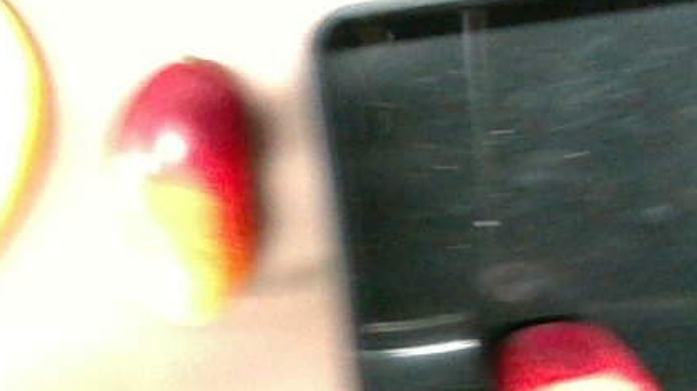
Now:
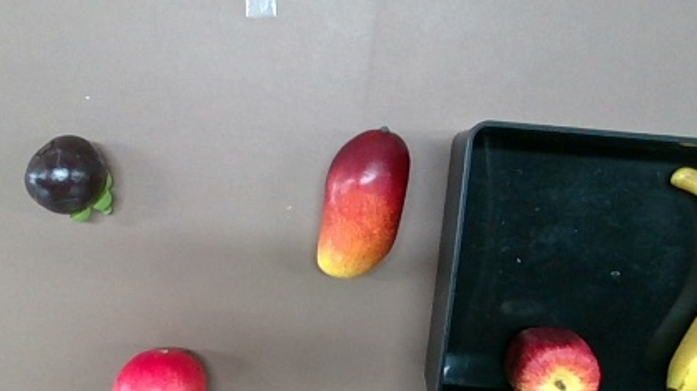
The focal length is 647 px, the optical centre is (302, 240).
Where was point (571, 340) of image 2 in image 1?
[595, 352]
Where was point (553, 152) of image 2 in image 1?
[511, 22]
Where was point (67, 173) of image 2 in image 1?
out of view
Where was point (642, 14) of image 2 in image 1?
out of view
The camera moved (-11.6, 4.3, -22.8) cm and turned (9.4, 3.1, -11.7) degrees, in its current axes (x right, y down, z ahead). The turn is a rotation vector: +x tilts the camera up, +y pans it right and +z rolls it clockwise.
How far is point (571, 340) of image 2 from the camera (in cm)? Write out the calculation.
Same point in image 1: (595, 352)
Lens distortion: small
Corrected for the turn = (595, 352) rotated by (-9.4, -3.1, 11.7) degrees = (527, 517)
Shift in y = 517 - 340 = 177 px
Pixels from centre = 517 - 240 = 277 px
Depth = (focal length * move down - pixels from centre * move ahead) / shift = (647 * 4.3 - 277 * (-22.8)) / 177 = (2782.1 - (-6315.6)) / 177 = 9097.7 / 177 = 51.4 cm
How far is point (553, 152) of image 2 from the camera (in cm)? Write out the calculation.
Same point in image 1: (511, 22)
Lens distortion: small
Corrected for the turn = (511, 22) rotated by (-9.4, -3.1, 11.7) degrees = (494, 177)
Shift in x = 494 - 553 = -59 px
Pixels from centre = 494 - 302 = 192 px
Depth = (focal length * move right - pixels from centre * move ahead) / shift = (647 * (-11.6) - 192 * (-22.8)) / (-59) = (-7505.2 - (-4377.6)) / (-59) = -3127.6 / (-59) = 53.0 cm
